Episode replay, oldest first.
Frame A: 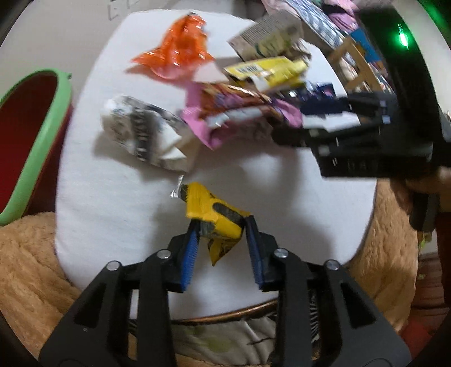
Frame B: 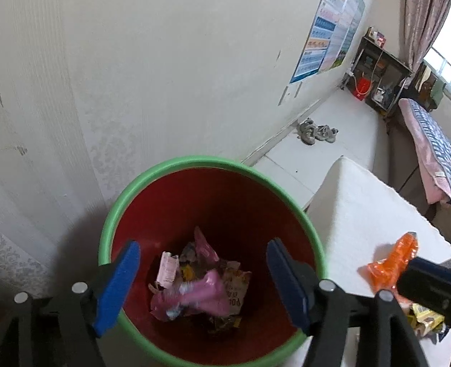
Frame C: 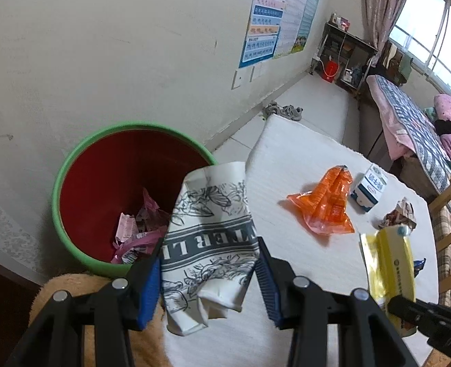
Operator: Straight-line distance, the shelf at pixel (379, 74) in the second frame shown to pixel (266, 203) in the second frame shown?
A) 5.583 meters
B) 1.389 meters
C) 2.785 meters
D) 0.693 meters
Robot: C
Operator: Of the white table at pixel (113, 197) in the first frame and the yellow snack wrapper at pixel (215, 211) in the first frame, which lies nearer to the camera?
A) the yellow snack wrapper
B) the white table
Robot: A
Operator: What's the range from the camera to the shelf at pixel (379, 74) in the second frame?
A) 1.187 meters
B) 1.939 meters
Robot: B
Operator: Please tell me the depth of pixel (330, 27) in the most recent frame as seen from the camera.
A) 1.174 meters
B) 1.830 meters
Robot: B
